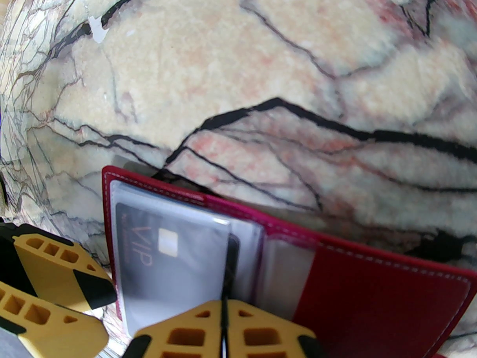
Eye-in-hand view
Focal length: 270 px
### how much left or right till im lined up with the red cover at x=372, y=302
Give it in cm.
4.2 centimeters to the right, roughly.

